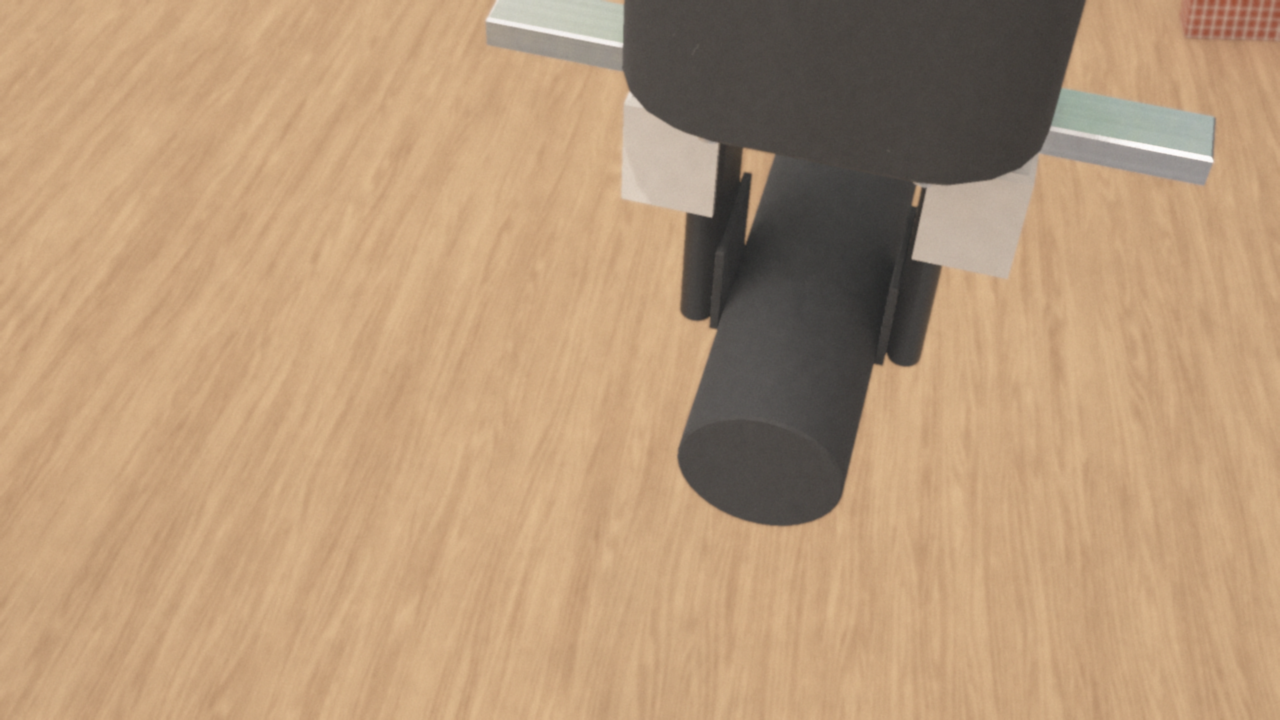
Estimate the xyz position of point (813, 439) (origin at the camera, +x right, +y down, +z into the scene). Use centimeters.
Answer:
(2.9, 1.3, 27.5)

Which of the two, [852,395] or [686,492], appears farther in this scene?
[686,492]

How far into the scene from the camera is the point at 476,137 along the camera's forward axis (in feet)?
8.54

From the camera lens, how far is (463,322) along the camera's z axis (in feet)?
7.21

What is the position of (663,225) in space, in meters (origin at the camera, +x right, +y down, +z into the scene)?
(0.034, -0.195, 2.373)

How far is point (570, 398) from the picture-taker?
2.06 metres

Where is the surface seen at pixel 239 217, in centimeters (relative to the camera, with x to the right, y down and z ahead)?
(-59.4, -21.1, 243.4)

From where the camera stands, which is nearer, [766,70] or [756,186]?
[766,70]

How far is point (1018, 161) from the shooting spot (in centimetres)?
24.6

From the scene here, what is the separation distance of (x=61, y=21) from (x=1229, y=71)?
2.06 metres

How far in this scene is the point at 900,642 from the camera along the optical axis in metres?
1.71

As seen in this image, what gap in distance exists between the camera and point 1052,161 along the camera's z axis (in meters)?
2.48

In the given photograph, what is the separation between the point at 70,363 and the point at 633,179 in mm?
2015

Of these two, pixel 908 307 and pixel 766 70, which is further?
pixel 908 307

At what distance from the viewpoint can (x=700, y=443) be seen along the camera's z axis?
28.3cm

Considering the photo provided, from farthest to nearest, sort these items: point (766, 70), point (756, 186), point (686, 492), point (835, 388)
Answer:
point (756, 186)
point (686, 492)
point (835, 388)
point (766, 70)

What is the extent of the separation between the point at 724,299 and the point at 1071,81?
8.239ft

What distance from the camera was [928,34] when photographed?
226 mm

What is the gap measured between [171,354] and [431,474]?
1.478 feet

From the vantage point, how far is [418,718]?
5.410 ft

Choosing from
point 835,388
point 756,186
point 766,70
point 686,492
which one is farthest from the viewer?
point 756,186

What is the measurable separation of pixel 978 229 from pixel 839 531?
1.60 m

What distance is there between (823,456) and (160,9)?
298.0cm
